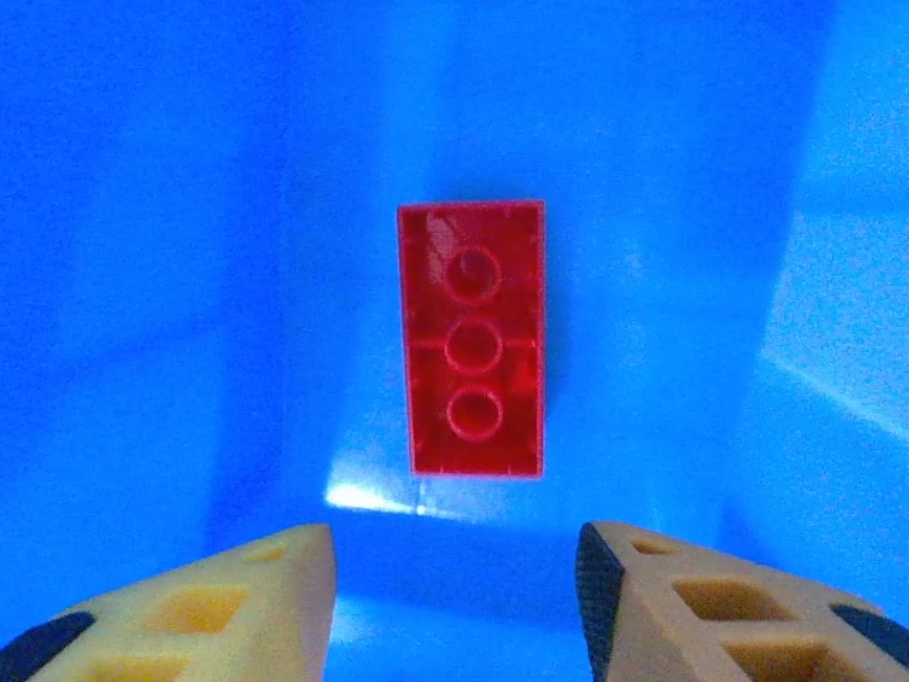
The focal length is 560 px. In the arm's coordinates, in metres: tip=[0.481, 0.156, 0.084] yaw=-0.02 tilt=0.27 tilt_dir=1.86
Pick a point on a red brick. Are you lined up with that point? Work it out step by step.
Red brick: pixel (472, 340)
Where the gripper would land: (471, 451)
Gap right in the picture ≈ 0.000 m
Gap up in the picture ≈ 0.027 m
Picture right, in the arm's axes = (cos(yaw), sin(yaw)) = (cos(-0.02), sin(-0.02)) = (1.000, -0.020)
Picture up, in the arm's axes = (-sin(yaw), cos(yaw)) = (0.020, 1.000)
Move = gap right × picture right + gap up × picture up = 0.000 × (1.000, -0.020) + 0.027 × (0.020, 1.000) = (0.001, 0.027) m
Goal = tip + move = (0.481, 0.156) + (0.001, 0.027) = (0.482, 0.183) m
Length of the move = √(0.001² + 0.027²) = 0.027 m
Lined up (within 0.02 m)? 0.027 ≥ 0.02, so no
